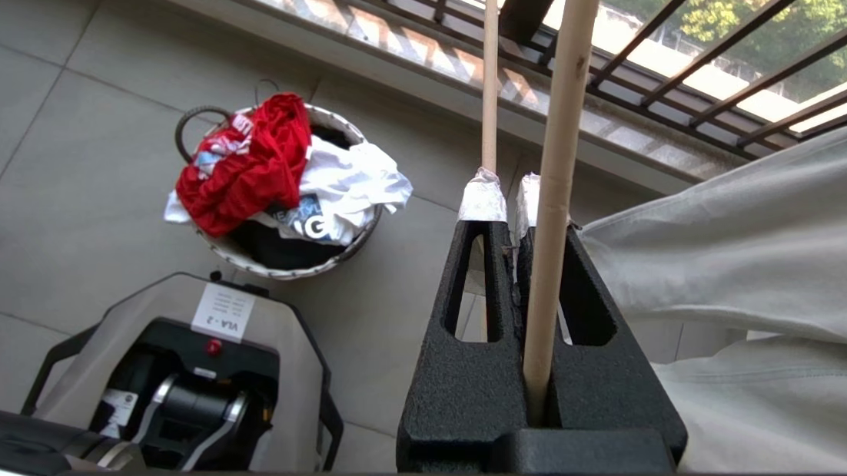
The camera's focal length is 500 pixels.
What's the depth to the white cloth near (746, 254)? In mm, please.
~556 mm
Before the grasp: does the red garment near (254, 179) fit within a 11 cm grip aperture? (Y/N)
N
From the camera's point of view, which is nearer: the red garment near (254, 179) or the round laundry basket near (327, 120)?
the red garment
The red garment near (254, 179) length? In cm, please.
~25.5 cm
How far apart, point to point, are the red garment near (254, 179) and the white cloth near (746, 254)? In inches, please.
~29.7 in
